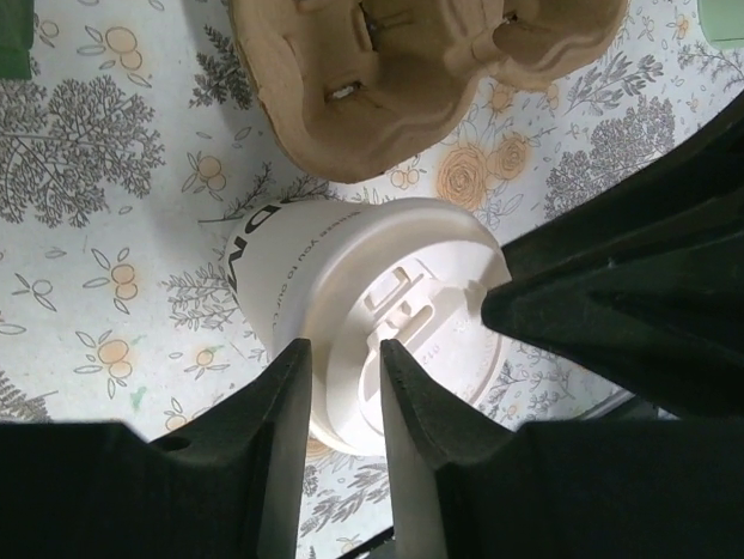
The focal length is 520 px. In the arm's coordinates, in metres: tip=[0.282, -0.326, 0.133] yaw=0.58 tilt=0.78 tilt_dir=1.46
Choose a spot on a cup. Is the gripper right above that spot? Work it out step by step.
Cup: pixel (358, 274)
Spot straight below the gripper: (346, 341)
Gap right in the image ≈ 0.006 m
Gap up in the image ≈ 0.019 m
Image right, in the arm's axes = (cos(yaw), sin(yaw)) = (cos(0.58), sin(0.58)) = (0.836, 0.548)
Image up, in the arm's axes = (-sin(yaw), cos(yaw)) = (-0.548, 0.836)
Move = gap right × image right + gap up × image up = 0.006 × (0.836, 0.548) + 0.019 × (-0.548, 0.836) = (-0.005, 0.019) m
New position = tip + move = (0.282, -0.326) + (-0.005, 0.019) = (0.277, -0.307) m
Distance to move = √((-0.005)² + 0.019²) = 0.01965 m
Lined up (within 0.02 m)? 0.01965 < 0.02, so yes
